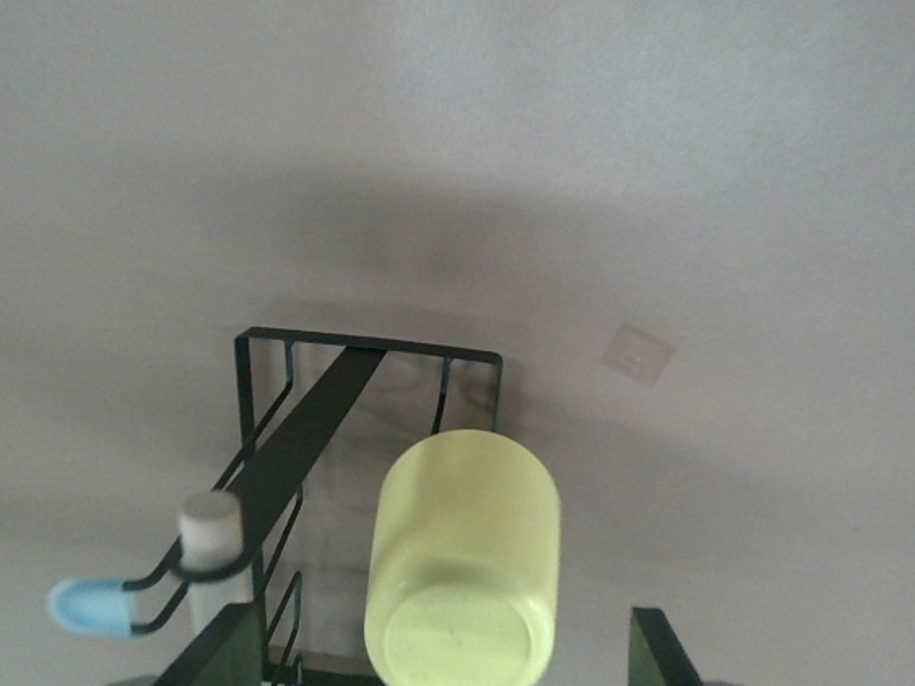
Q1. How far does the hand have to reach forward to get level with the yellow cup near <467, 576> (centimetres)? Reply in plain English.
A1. Something like 2.1 cm.

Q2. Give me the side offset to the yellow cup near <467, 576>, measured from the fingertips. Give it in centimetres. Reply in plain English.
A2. Maybe 0.3 cm right.

